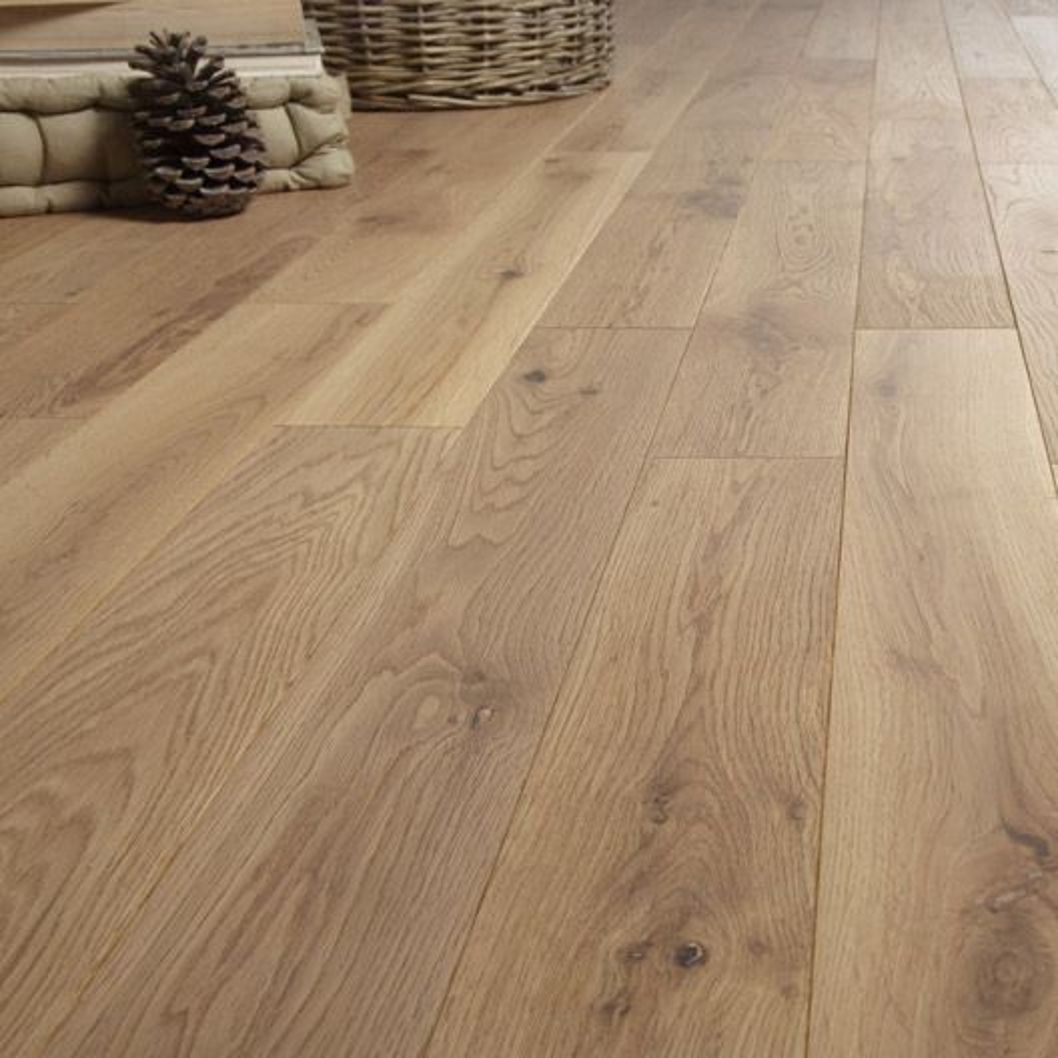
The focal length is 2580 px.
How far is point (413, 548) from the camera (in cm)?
131.0
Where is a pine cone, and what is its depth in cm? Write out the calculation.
Pixel: (195, 129)
Opposite edges: (163, 33), (223, 215)
Apparent size = √((223 − 163)² + (215 − 33)²) = 192 px
Actual size ≈ 14.0 cm
Distance = focal length × actual size / apparent size = 2580 × 14.0 / 192 = 188.1 cm
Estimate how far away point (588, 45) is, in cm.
235.2
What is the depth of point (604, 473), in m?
1.38
